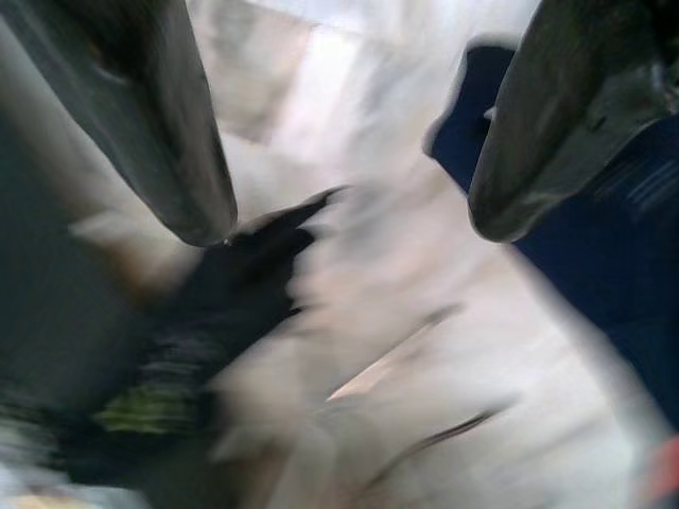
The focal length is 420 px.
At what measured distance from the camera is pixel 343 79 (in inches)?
35.18

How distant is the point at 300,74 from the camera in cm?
92.5

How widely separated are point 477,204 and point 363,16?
34.02 inches

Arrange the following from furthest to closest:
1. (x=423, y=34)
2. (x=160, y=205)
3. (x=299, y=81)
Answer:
(x=299, y=81), (x=423, y=34), (x=160, y=205)

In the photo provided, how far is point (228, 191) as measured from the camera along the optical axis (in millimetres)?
96

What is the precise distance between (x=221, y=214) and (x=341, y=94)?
2.908 feet

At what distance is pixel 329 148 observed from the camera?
97.0 centimetres

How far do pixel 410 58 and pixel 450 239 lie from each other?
37.8cm

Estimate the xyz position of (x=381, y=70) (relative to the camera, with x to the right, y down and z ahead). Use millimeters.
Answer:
(89, -384, 857)

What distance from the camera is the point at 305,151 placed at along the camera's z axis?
99.7 cm

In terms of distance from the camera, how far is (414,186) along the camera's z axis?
0.923 m

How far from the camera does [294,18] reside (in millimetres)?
881

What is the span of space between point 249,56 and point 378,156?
36.9cm

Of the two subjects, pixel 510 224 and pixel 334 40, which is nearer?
pixel 510 224

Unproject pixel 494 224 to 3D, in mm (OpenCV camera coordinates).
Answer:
(35, -8, 95)

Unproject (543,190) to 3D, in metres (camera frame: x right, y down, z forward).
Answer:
(0.039, -0.013, 0.079)

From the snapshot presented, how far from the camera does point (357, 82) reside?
2.899ft

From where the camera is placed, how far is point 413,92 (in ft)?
2.792

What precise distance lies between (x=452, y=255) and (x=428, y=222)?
92 mm

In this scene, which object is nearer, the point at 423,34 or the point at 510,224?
the point at 510,224

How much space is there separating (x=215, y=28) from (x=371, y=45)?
0.376 meters

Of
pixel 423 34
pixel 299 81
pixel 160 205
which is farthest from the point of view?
pixel 299 81

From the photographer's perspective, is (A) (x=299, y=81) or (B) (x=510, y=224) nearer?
(B) (x=510, y=224)
